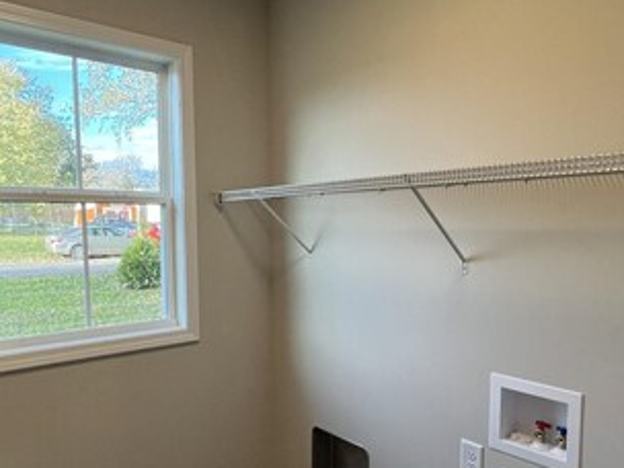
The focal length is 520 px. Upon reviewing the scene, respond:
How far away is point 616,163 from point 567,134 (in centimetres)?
33

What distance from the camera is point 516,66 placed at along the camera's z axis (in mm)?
1475

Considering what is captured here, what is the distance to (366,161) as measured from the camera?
1925mm

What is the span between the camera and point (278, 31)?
2335mm

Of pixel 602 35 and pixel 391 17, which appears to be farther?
pixel 391 17

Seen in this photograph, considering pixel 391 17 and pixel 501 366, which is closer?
pixel 501 366

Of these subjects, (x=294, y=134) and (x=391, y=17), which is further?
(x=294, y=134)

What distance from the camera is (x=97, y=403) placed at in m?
1.93

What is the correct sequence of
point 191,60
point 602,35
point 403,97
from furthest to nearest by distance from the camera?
point 191,60
point 403,97
point 602,35

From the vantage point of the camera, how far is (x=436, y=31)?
168 centimetres

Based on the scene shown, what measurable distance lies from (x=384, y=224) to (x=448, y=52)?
1.95 ft

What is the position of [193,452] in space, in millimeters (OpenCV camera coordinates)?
(-497, 937, 2165)

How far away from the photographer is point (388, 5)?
6.03 ft

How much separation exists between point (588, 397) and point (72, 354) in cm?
167

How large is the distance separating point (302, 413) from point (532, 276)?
1262 mm

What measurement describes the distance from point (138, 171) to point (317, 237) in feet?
2.49

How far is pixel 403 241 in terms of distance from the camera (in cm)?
179

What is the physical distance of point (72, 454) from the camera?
1869 millimetres

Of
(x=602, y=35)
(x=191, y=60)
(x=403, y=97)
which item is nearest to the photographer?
(x=602, y=35)

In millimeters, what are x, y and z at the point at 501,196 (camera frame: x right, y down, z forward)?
(554, -104, 1501)

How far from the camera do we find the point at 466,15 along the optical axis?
1600mm

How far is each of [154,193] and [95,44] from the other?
0.57 m

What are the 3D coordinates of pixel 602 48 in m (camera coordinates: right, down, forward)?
(0.72, -0.45, 1.30)
